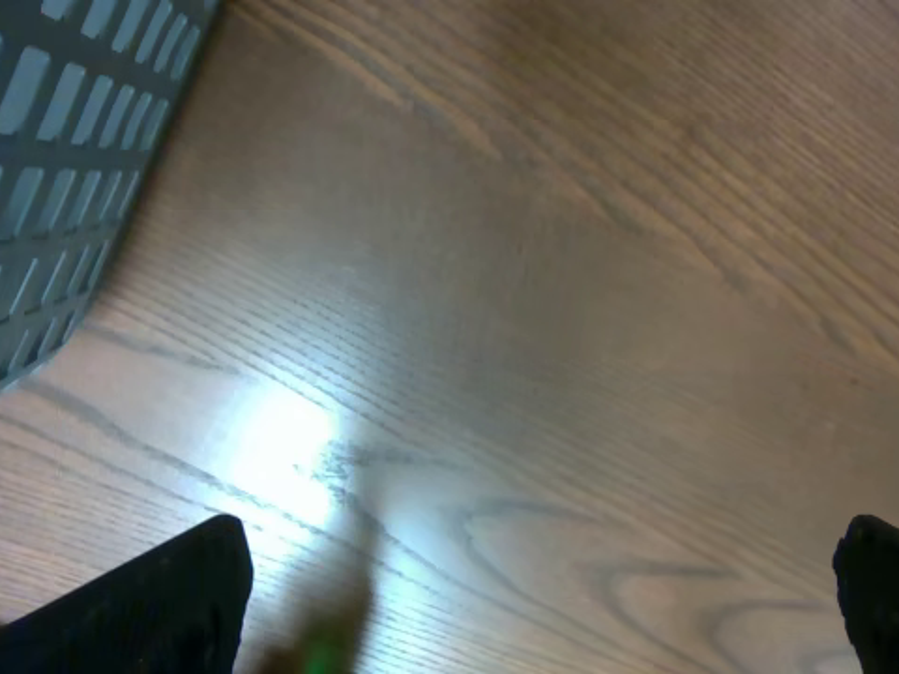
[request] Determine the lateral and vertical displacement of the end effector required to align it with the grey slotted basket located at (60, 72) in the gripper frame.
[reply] left by 15.1 centimetres, then up by 6.4 centimetres
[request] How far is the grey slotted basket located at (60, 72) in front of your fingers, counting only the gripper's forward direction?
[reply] 13.7 centimetres
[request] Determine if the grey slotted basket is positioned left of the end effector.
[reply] yes
